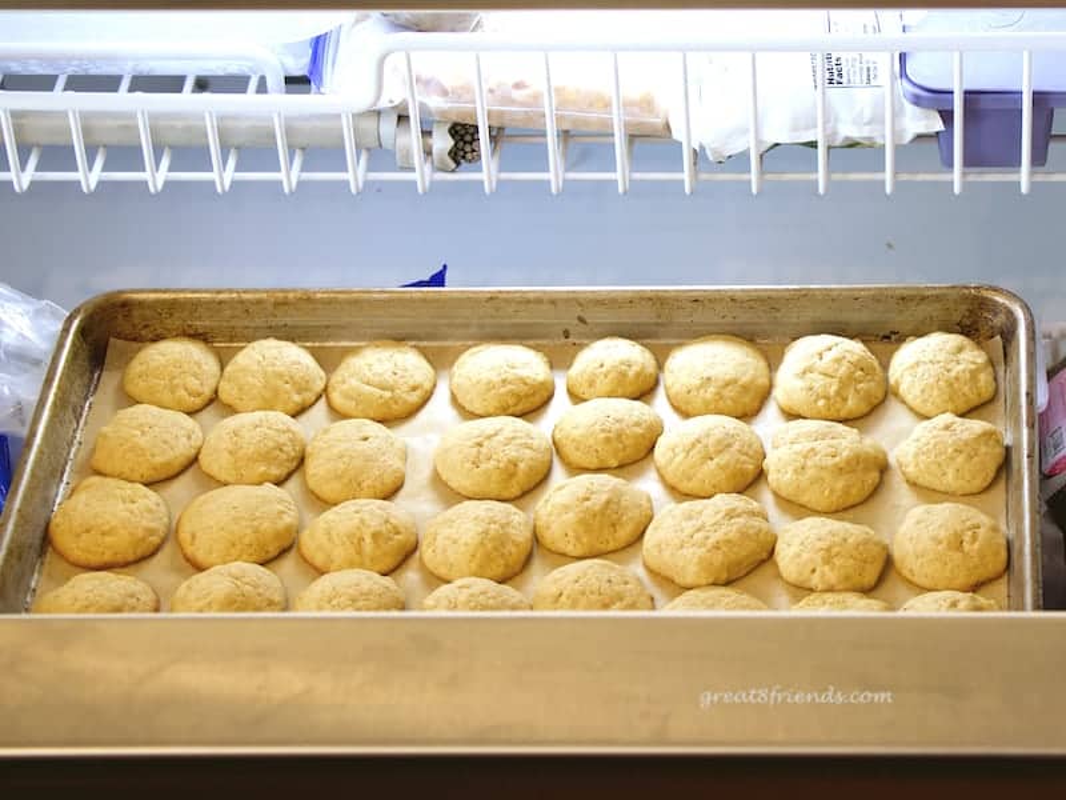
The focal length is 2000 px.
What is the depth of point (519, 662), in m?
0.638
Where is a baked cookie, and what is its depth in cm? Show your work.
Position in the image: (708, 540)
Edges: (641, 552), (772, 531)
Size in pixels = sqrt((772 - 641)^2 + (552 - 531)^2) = 133 px
Real size ≈ 5.8 cm
Depth = focal length * real size / size in pixels = 2000 * 5.8 / 133 = 87.2 cm
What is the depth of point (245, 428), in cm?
93.6
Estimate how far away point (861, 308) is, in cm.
96.7
